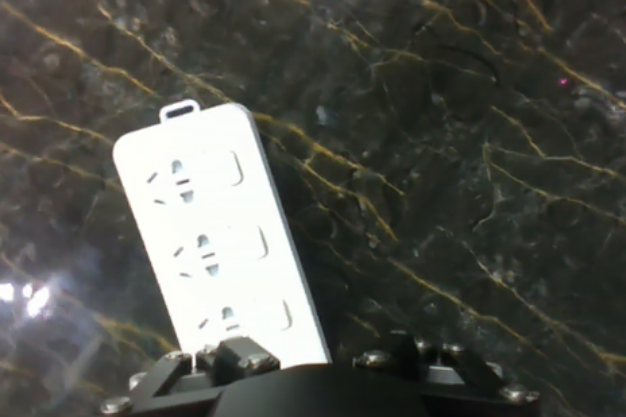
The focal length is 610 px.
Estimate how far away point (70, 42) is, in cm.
33.8
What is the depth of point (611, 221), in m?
0.359
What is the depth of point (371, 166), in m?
0.351
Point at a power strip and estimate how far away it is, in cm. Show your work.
Pixel: (196, 178)
Edges: (153, 265), (285, 221)
Span in pixels = sqrt((285 - 153)^2 + (265 - 221)^2) = 139 px
True span ≈ 7.4 cm
Depth = focal length * true span / span in pixels = 610 * 7.4 / 139 = 32.5 cm
